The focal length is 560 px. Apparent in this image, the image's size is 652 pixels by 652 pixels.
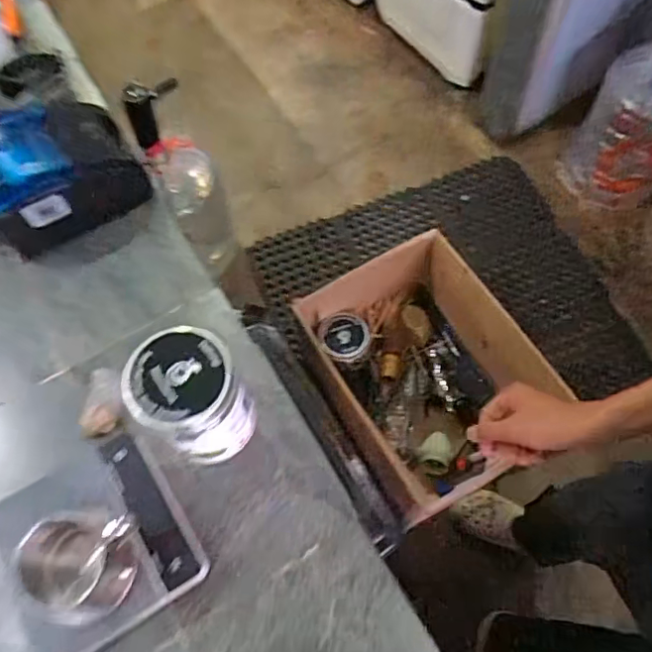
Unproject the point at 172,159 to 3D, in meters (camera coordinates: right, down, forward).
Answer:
(-0.406, -0.435, 1.481)

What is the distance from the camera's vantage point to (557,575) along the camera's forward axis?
1.297m

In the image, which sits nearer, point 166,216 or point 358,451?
point 166,216

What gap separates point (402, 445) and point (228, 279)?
89.6 centimetres

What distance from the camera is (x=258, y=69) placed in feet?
7.530

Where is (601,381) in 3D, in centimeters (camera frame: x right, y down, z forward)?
(79.5, 16.7, 163.2)

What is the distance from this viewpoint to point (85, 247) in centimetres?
66.4

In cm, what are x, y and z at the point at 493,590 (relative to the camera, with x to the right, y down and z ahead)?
(40.5, 64.3, 132.7)

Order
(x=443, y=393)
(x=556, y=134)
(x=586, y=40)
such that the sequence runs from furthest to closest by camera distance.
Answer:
(x=556, y=134) > (x=586, y=40) > (x=443, y=393)

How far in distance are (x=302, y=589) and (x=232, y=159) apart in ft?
5.531

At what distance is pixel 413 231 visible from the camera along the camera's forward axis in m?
1.857

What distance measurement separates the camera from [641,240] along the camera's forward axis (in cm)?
185.5

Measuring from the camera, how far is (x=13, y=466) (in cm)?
54.1

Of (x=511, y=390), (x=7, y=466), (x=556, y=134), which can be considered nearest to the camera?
(x=7, y=466)

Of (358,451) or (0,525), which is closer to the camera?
(0,525)

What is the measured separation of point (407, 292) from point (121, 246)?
62.6 cm

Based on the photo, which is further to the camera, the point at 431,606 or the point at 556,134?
the point at 556,134

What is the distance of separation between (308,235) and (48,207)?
126.1 cm

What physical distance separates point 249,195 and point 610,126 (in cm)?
115.5

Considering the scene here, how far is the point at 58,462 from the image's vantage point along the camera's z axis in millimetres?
537

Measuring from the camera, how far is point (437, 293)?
1.118 meters

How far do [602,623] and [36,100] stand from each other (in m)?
1.491

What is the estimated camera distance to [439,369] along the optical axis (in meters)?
1.139
